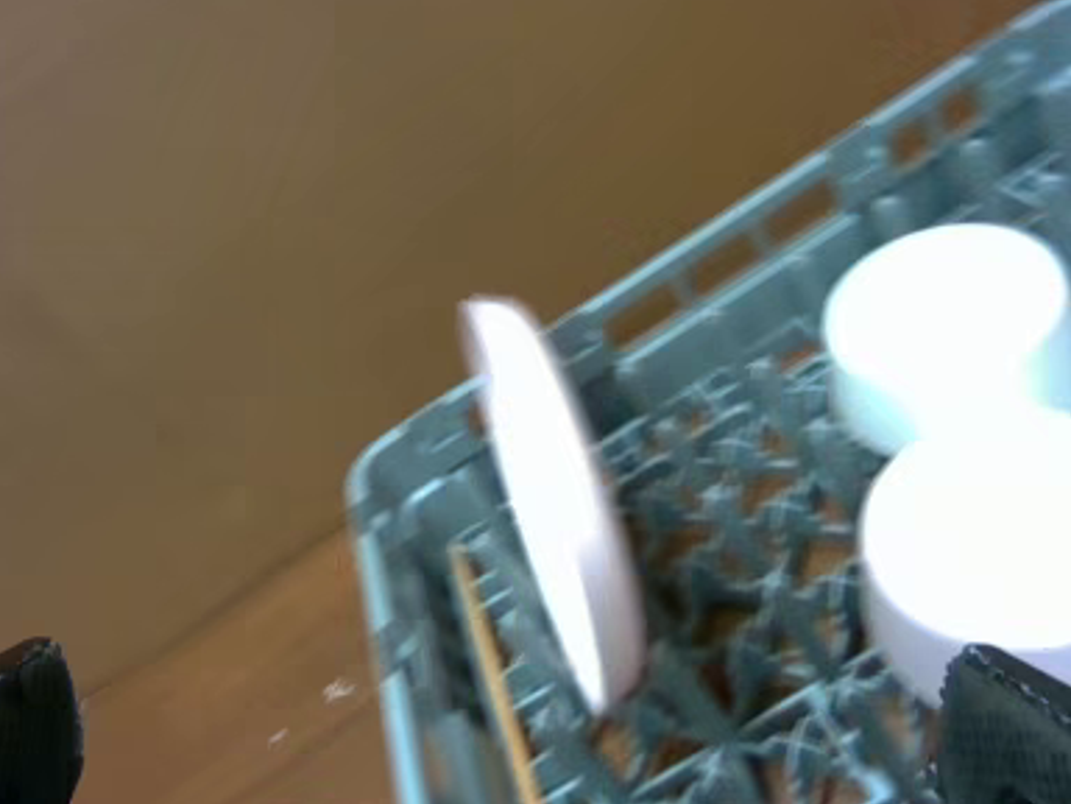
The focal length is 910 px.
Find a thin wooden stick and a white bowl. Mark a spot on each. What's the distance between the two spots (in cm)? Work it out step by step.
Thin wooden stick: at (517, 743), depth ~ 43.3 cm
White bowl: at (542, 445), depth ~ 31.7 cm
Gap across the image ~ 15.5 cm
Depth gap = 43.3 - 31.7 = 11.6 cm
Distance = sqrt(gap across the image**2 + depth gap**2) = sqrt(15.5**2 + 11.6**2) = 19.4 cm
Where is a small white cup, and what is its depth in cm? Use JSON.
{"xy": [963, 333], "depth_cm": 37.5}
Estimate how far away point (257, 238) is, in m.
0.543
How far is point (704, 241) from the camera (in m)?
0.505
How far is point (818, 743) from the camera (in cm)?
36.9
